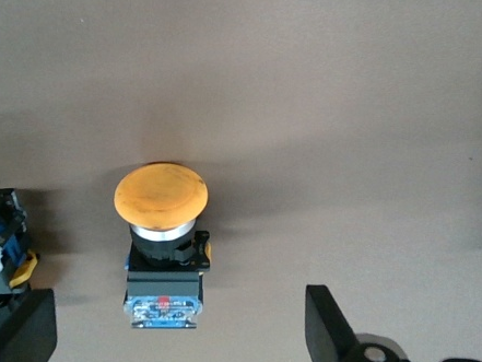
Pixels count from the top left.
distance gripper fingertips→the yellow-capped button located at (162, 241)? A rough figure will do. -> 1 inch.
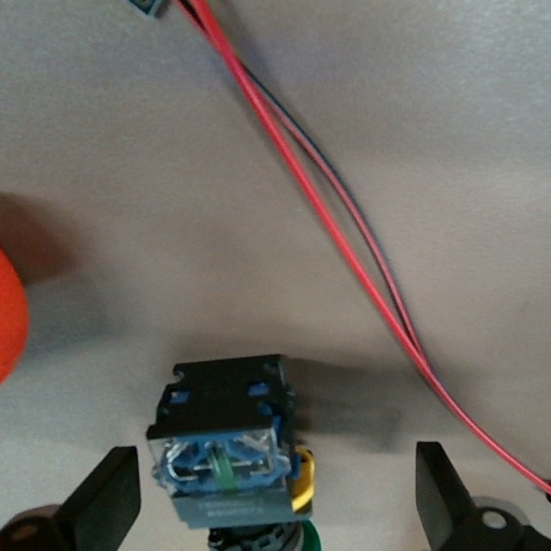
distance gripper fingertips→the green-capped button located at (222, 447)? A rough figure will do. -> 2 inches.
